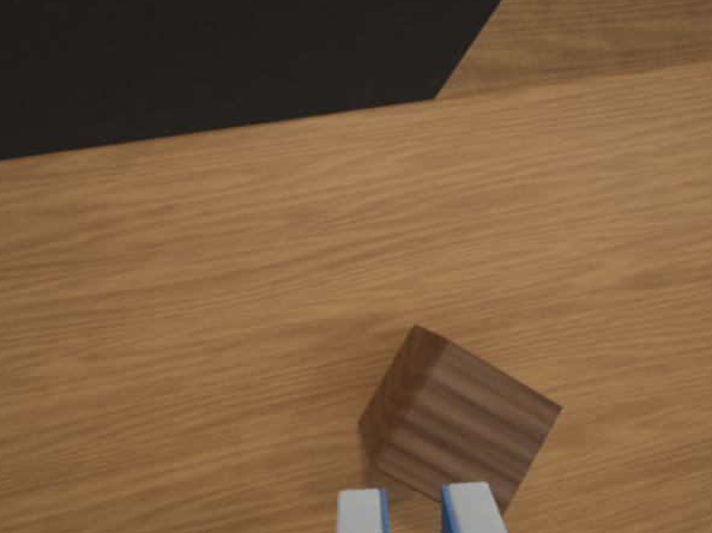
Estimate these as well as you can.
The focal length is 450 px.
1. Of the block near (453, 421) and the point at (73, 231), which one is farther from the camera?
the point at (73, 231)
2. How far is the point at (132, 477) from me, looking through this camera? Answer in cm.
approximately 18.8 centimetres
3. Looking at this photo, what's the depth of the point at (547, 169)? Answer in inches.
approximately 8.2 inches
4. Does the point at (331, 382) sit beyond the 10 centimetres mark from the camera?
yes
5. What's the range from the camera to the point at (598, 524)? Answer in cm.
approximately 20.7 centimetres
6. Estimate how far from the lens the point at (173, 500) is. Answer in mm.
approximately 189 millimetres
